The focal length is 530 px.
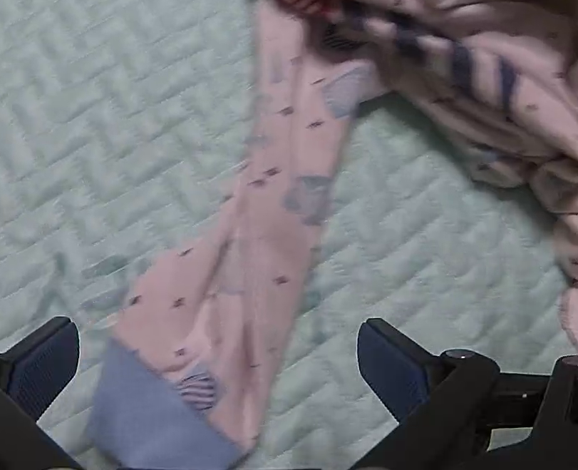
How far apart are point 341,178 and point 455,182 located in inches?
2.51

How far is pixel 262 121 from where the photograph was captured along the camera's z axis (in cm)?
26.0

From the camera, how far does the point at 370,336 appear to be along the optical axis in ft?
0.459

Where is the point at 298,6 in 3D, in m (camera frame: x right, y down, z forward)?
(0.007, -0.120, 0.263)

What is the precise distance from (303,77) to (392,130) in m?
0.054

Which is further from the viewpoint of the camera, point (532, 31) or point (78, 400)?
point (532, 31)

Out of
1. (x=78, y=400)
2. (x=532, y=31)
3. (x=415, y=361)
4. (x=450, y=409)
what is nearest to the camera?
(x=450, y=409)

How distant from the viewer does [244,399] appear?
8.67 inches

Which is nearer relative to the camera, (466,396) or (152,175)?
(466,396)

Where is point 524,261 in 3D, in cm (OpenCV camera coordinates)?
(12.6, 1.5, 26.6)

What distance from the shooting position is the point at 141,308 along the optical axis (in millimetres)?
224

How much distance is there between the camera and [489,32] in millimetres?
244

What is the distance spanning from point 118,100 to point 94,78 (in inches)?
0.76

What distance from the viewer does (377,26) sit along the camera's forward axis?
249mm

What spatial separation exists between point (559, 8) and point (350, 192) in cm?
14.7

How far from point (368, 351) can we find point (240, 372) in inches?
3.84

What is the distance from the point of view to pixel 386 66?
0.267 m

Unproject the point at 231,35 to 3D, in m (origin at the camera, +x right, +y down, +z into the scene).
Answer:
(-0.030, -0.108, 0.274)

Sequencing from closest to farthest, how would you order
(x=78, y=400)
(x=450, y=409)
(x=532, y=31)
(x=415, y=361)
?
(x=450, y=409) < (x=415, y=361) < (x=78, y=400) < (x=532, y=31)

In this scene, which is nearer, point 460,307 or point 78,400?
point 78,400

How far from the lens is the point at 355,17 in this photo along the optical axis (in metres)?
0.252

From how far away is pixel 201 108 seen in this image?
25.8cm

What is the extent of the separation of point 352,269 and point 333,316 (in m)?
0.024
